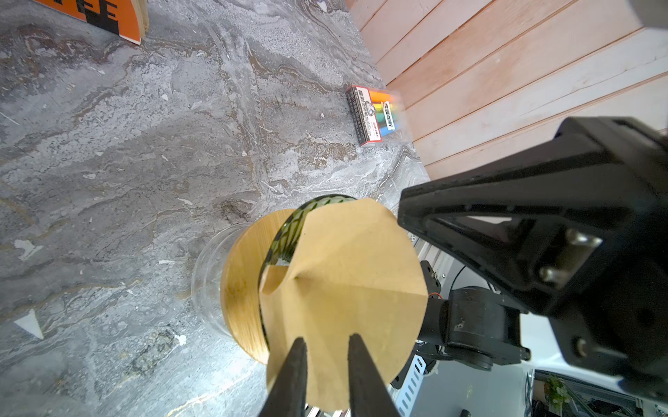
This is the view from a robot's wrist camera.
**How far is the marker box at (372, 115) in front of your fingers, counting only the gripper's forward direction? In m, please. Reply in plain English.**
0.366 meters along the approach axis.

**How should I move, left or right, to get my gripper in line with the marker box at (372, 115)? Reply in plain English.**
Right, I think.

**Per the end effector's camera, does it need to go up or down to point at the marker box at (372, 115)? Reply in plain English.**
Up from the camera's view.

